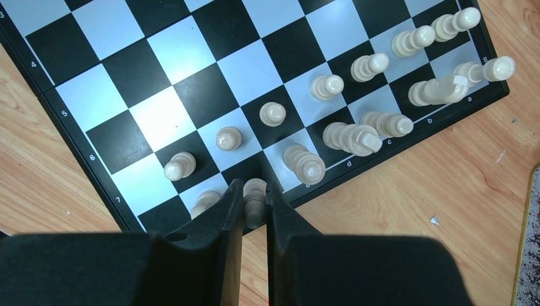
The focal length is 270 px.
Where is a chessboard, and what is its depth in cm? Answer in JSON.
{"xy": [149, 72], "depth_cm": 17.0}
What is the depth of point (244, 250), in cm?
20.6
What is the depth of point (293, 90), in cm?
17.7
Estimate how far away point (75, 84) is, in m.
0.17
